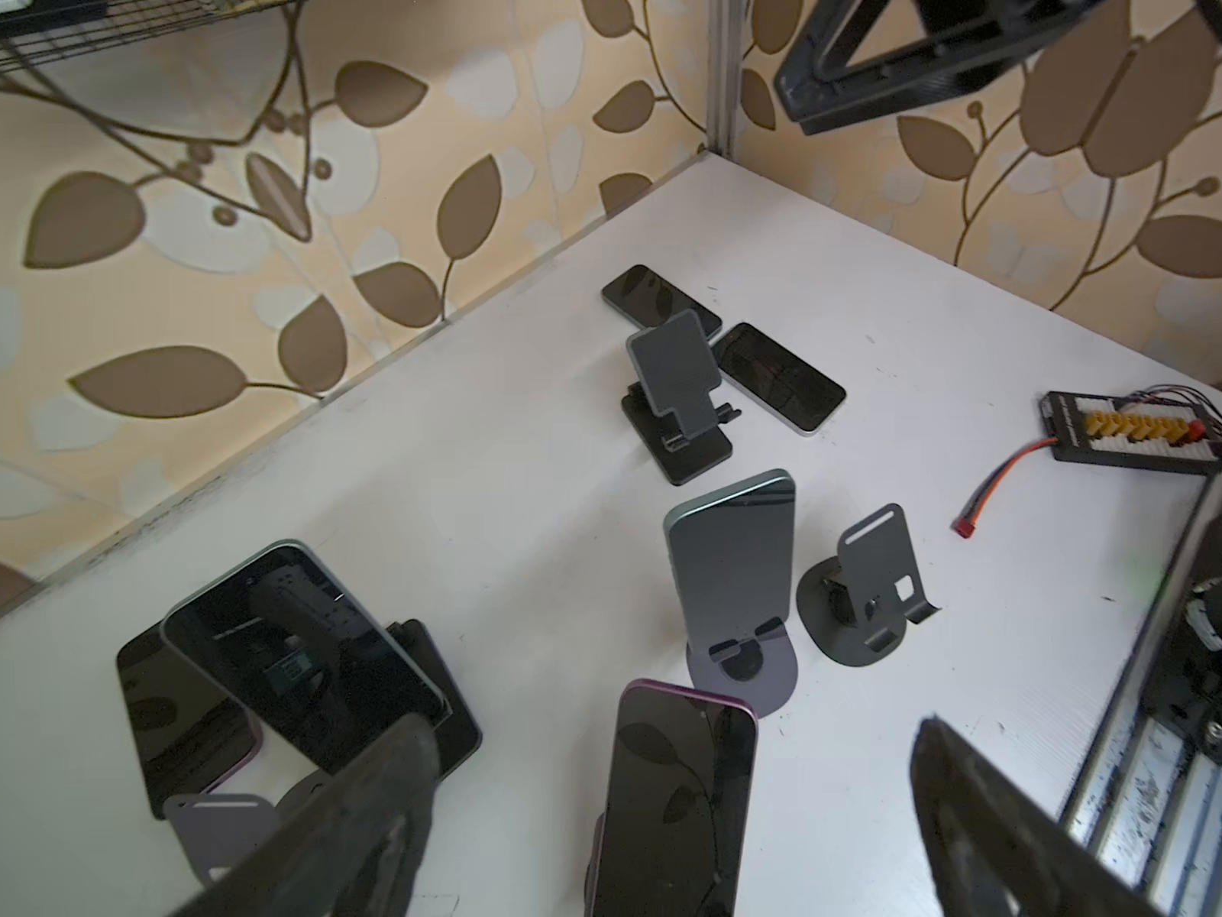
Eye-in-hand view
To land on the dark phone @ (759, 364), should the purple-edged phone @ (667, 857) move up or down on screen?
Up.
The dark phone @ (759, 364) is the goal; which way does the purple-edged phone @ (667, 857) move relative to the camera: farther or closer?
Farther.
